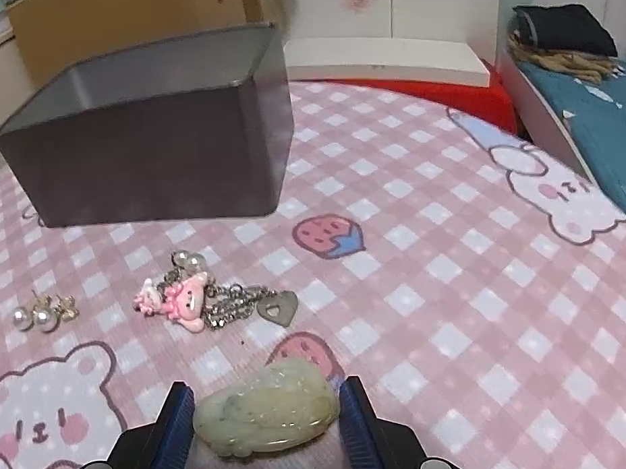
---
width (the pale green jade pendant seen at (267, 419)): 2.6 centimetres.
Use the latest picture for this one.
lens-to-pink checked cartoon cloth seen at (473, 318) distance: 14.2 centimetres.
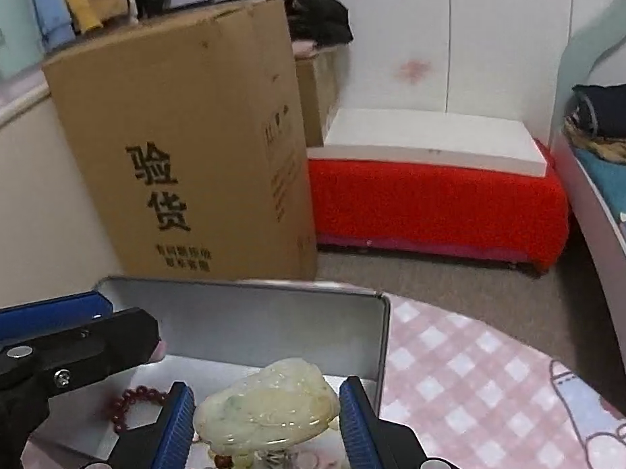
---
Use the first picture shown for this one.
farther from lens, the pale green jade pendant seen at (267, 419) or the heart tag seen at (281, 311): The heart tag.
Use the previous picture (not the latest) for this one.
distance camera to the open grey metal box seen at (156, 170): 18.1 centimetres.
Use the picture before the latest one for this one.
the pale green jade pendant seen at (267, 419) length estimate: 4.2 centimetres.
